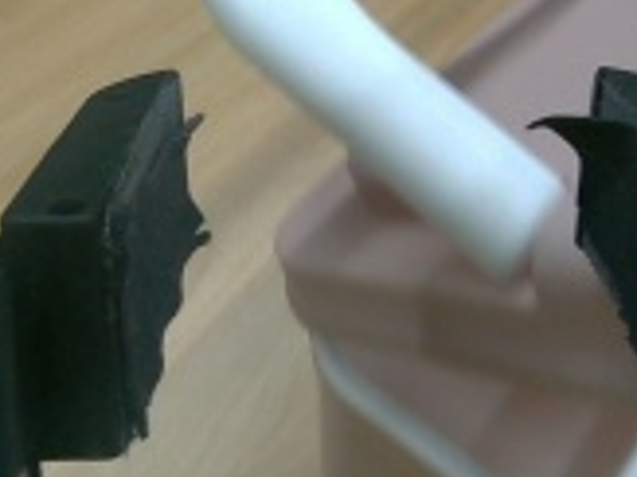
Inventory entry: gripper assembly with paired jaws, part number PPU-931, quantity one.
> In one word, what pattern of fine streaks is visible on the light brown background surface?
Grain
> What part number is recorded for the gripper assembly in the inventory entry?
PPU-931
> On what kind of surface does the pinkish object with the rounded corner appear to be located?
The pinkish object is on a light brown surface that resembles wood.
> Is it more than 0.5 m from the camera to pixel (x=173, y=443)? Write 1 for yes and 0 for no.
0
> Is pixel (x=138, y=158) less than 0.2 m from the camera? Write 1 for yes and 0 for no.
1
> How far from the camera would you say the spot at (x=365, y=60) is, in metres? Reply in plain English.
I'd estimate 0.129 m.
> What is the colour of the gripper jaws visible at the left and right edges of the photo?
Black
